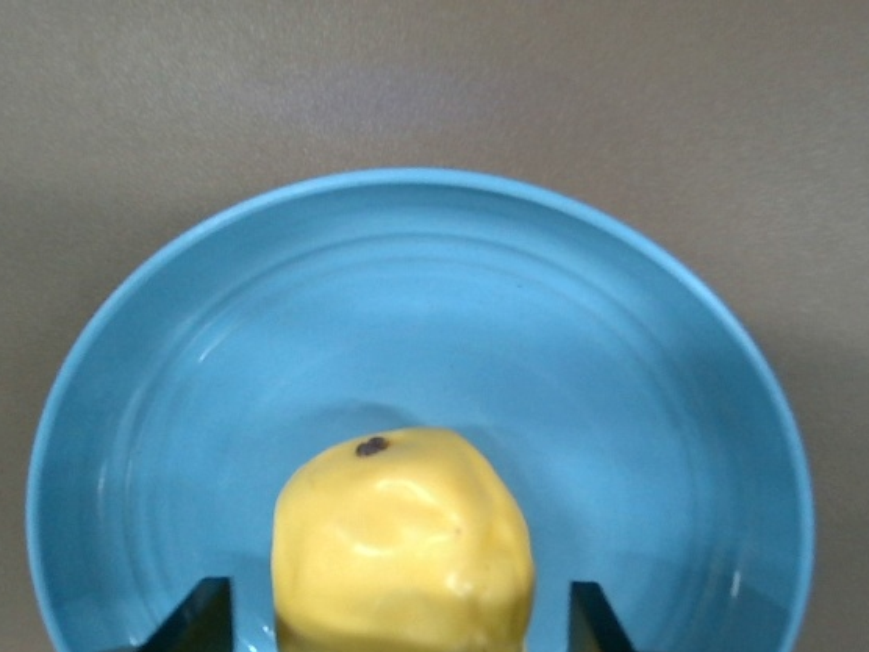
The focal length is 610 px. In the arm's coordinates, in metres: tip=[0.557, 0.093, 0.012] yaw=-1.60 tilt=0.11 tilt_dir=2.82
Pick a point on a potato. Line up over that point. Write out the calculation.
Potato: pixel (404, 588)
Spot straight below the gripper: (406, 597)
Gap right in the picture ≈ 0.003 m
Gap up in the picture ≈ 0.023 m
Picture right, in the arm's axes = (cos(yaw), sin(yaw)) = (cos(-1.60), sin(-1.60)) = (-0.029, -1.000)
Picture up, in the arm's axes = (-sin(yaw), cos(yaw)) = (1.000, -0.029)
Move = gap right * picture right + gap up * picture up = 0.003 * (-0.029, -1.000) + 0.023 * (1.000, -0.029) = (0.023, -0.004) m
Goal = tip + move = (0.557, 0.093) + (0.023, -0.004) = (0.580, 0.089) m
Distance to move = sqrt(0.023^2 + (-0.004)^2) = 0.023 m
Lined up already (within 0.02 m)? 0.023 >= 0.02, so no
